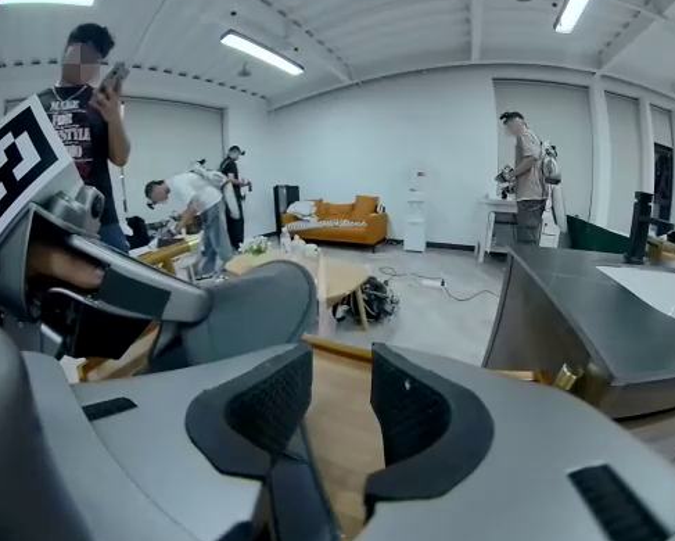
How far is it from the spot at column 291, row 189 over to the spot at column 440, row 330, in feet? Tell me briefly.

Roughly 11.4 feet in a straight line.

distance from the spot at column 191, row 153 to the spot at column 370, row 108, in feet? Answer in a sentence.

The distance is about 9.9 feet.

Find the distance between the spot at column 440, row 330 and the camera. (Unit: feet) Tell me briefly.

4.3 feet from the camera.

